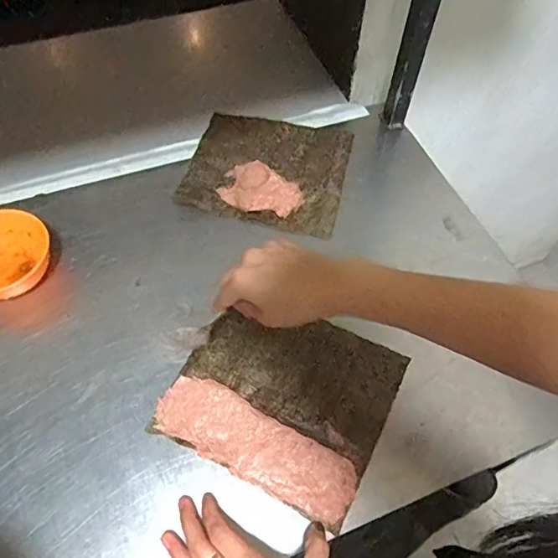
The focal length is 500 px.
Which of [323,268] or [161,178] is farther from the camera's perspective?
[161,178]

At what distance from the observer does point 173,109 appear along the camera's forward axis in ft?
2.373

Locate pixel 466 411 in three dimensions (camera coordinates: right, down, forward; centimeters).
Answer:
(23.0, 16.3, 61.7)

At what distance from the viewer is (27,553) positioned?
422mm

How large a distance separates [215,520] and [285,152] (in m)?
0.462

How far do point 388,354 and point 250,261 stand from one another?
0.199 m

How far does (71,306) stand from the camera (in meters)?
0.540

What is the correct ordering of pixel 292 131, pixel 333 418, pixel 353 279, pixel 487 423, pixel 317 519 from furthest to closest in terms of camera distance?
pixel 292 131, pixel 487 423, pixel 333 418, pixel 317 519, pixel 353 279

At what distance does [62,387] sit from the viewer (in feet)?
1.611

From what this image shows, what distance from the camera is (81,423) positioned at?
475mm

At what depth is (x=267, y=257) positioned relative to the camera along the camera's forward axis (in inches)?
15.96

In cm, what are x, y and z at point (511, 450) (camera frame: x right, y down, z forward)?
(27.5, 20.2, 59.4)

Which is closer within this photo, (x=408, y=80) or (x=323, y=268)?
(x=323, y=268)

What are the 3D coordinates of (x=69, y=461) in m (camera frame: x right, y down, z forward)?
(-0.191, 0.166, 0.458)

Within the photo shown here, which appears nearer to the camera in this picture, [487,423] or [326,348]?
[326,348]

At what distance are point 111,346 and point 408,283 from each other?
1.025 feet

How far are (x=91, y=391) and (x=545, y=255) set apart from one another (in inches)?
58.15

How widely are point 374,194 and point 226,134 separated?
8.75 inches

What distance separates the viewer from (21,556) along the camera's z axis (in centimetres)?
42.1

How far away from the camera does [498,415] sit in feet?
1.977

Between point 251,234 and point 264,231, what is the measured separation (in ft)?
0.055

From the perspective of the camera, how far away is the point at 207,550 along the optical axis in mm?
398

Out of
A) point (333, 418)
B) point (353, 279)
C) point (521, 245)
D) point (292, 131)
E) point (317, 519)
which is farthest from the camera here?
point (521, 245)
